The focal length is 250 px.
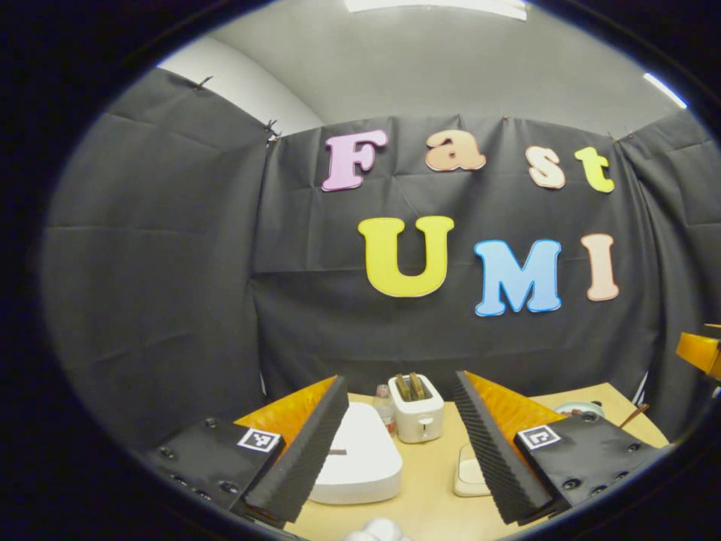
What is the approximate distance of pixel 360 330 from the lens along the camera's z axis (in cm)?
81.2

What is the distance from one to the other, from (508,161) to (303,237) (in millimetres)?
843

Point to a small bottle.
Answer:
(384, 402)

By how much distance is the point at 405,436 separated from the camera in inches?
17.73

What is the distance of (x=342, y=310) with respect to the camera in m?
0.833

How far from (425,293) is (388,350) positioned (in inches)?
10.26

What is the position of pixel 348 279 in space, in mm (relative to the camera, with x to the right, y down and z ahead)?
(-44, 37, 831)

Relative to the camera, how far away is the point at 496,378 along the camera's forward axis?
0.662m

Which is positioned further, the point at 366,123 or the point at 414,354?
the point at 366,123

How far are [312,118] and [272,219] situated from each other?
2383 millimetres

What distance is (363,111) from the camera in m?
2.431

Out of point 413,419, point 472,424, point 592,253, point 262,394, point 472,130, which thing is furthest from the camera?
point 262,394

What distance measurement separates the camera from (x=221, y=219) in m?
0.838

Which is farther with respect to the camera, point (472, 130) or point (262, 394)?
point (262, 394)

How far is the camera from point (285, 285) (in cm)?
90.2

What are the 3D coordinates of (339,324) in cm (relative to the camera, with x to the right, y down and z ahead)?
(-8.0, 21.9, 83.4)

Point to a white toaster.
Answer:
[418, 409]

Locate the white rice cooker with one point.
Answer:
(360, 459)

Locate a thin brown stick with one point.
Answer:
(636, 412)

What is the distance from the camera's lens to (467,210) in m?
0.712

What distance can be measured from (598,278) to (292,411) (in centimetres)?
98.7
